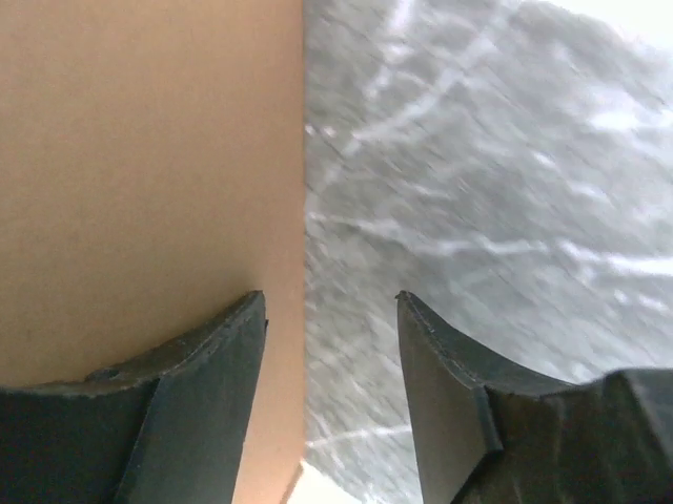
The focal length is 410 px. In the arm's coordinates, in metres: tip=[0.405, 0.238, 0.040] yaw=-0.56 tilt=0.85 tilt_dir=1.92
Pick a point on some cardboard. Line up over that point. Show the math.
Cardboard: at (153, 128)
Where the gripper would land: (369, 280)
Gap right in the image ≈ -0.003 m
Gap up in the image ≈ 0.064 m
Image right, in the arm's axes = (cos(yaw), sin(yaw)) = (cos(-0.56), sin(-0.56)) = (0.847, -0.531)
Image up, in the arm's axes = (-sin(yaw), cos(yaw)) = (0.531, 0.847)
Move = gap right * image right + gap up * image up = -0.003 * (0.847, -0.531) + 0.064 * (0.531, 0.847) = (0.031, 0.056) m
Target = tip + move = (0.405, 0.238) + (0.031, 0.056) = (0.436, 0.294) m
Length of the move = sqrt(0.031^2 + 0.056^2) = 0.064 m
Lined up already (within 0.02 m)? 0.064 >= 0.02, so no
